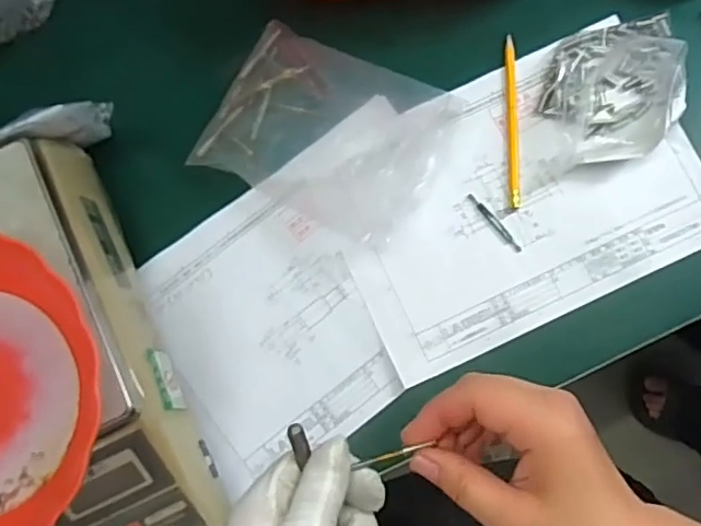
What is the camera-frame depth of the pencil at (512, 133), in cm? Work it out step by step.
Edge pixels: (510, 35), (515, 210)
True size parallel to the image plane ≈ 14.7 cm
Apparent size = √((515 − 510)² + (210 − 35)²) = 175 px
Focal length ≈ 650 px
Distance from the camera = focal length × true size ÷ apparent size = 650 × 14.7 ÷ 175 = 54.6 cm
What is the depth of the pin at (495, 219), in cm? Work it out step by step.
Edge pixels: (470, 193), (520, 252)
True size parallel to the image plane ≈ 6.4 cm
Apparent size = √((520 − 470)² + (252 − 193)²) = 77 px
Distance from the camera = focal length × true size ÷ apparent size = 650 × 6.4 ÷ 77 = 54.0 cm
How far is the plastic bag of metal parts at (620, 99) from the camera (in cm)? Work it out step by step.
Edge pixels: (611, 25), (611, 163)
True size parallel to the image plane ≈ 11.2 cm
Apparent size = 163 − 25 = 138 px
Distance from the camera = focal length × true size ÷ apparent size = 650 × 11.2 ÷ 138 = 52.8 cm
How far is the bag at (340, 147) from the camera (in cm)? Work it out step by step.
Edge pixels: (229, 87), (429, 181)
True size parallel to the image plane ≈ 18.4 cm
Apparent size = √((429 − 229)² + (181 − 87)²) = 221 px
Distance from the camera = focal length × true size ÷ apparent size = 650 × 18.4 ÷ 221 = 54.1 cm
